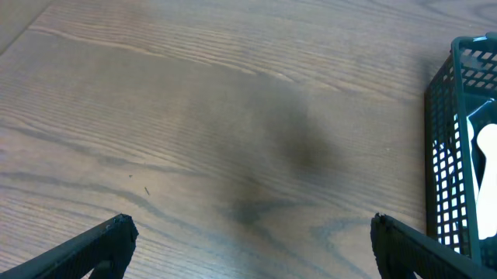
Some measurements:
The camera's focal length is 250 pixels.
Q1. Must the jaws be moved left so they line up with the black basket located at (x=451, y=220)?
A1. no

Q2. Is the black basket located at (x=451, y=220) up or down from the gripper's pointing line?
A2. down

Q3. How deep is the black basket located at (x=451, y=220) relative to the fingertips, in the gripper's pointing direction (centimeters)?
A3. 12.4 centimeters

